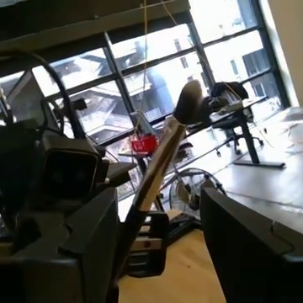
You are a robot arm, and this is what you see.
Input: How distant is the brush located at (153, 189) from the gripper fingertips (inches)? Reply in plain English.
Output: The fingertips are 0.2 inches from the brush located at (153, 189).
